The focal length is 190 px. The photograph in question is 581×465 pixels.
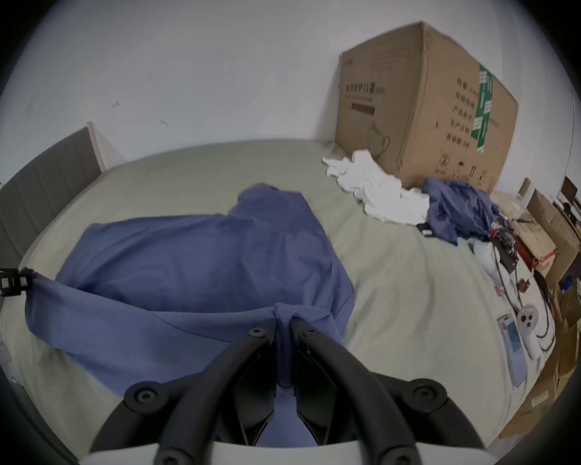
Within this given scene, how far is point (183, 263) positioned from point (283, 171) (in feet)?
1.301

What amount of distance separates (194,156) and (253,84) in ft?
1.495

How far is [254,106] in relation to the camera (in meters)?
0.788

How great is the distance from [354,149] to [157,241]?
734mm

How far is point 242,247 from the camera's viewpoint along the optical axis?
0.279 metres

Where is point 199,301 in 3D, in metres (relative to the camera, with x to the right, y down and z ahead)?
(-0.118, 0.089, 0.213)

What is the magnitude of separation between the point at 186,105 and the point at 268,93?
42.9 centimetres

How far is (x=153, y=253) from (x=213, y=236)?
114mm

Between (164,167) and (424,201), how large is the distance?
2.869ft

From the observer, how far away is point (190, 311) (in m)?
0.201

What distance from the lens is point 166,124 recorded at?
0.768m

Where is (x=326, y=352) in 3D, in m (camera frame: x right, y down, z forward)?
(0.015, 0.050, 0.066)

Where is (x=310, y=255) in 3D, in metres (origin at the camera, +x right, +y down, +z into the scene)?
(0.028, 0.034, 0.269)

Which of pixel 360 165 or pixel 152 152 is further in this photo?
pixel 152 152

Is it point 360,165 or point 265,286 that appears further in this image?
point 360,165

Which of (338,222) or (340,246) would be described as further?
(338,222)

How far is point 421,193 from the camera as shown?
0.377m

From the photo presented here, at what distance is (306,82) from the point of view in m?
0.725

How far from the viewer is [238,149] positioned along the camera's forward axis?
0.743 meters

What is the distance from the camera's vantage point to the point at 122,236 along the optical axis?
277 mm

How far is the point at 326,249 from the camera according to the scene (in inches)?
11.23

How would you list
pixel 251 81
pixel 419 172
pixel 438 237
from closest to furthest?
pixel 438 237 < pixel 419 172 < pixel 251 81

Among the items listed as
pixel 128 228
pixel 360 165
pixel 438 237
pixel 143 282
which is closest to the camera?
pixel 143 282
